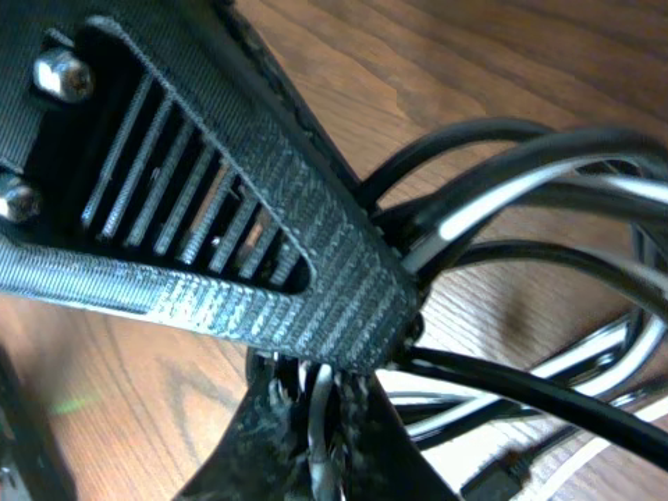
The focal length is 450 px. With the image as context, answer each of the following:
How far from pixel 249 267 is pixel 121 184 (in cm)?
2.6

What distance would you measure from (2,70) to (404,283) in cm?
6.6

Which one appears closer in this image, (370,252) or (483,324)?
(370,252)

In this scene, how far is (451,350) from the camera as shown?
0.685 ft

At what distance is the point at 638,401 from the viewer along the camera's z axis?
0.563 ft

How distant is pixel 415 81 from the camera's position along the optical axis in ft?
0.739

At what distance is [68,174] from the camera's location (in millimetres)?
70

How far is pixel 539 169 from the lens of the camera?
7.6cm

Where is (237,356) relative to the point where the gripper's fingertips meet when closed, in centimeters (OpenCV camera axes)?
(-5.3, 3.1, 18.1)

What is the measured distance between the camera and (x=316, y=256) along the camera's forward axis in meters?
0.067

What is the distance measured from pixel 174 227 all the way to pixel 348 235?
0.028m

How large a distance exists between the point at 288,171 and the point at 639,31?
0.597 feet

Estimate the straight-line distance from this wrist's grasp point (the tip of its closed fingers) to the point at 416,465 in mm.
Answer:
40

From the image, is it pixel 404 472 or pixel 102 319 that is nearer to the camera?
pixel 404 472

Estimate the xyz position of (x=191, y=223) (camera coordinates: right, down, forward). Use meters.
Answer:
(-0.023, -0.004, 0.072)

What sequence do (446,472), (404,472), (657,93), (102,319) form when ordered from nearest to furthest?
(404,472), (657,93), (446,472), (102,319)

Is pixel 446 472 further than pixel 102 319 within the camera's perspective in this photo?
No

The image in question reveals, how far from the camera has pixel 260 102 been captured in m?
0.064

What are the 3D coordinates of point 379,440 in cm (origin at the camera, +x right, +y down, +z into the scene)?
(0.6, 2.6, 6.4)

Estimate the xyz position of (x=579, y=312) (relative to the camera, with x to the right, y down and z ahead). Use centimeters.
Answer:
(9.6, 2.4, 18.3)

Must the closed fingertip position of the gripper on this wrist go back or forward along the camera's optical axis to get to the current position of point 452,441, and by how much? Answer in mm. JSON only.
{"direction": "forward", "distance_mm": 110}

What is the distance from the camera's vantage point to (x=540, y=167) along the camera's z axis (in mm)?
76

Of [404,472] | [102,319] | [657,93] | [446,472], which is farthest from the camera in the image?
[102,319]

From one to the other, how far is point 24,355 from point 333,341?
0.478 m

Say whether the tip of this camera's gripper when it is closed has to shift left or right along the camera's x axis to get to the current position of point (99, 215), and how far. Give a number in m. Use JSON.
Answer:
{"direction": "left", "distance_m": 0.033}

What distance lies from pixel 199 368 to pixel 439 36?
0.239 meters

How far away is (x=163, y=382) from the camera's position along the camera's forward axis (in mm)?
311
